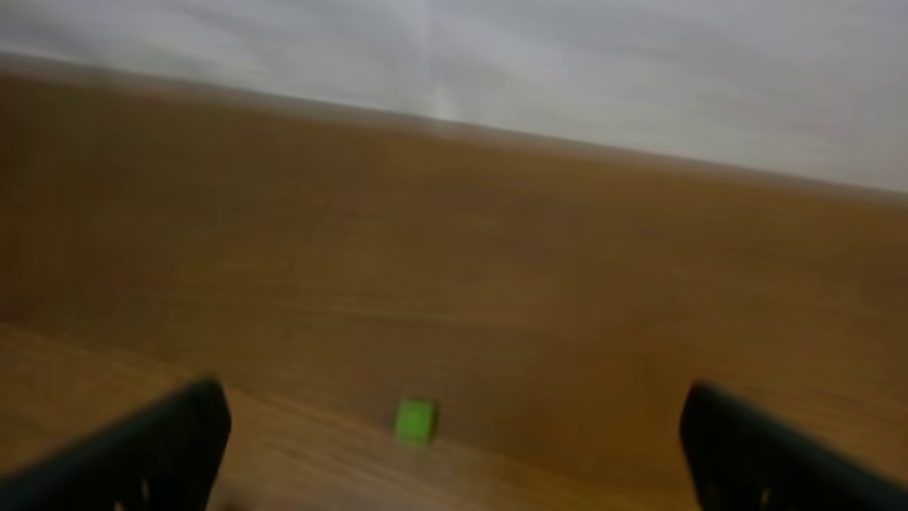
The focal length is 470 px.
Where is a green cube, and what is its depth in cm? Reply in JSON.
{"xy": [414, 425], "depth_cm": 37.4}
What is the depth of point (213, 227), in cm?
51.8
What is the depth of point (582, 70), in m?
0.506
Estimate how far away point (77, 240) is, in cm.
51.4
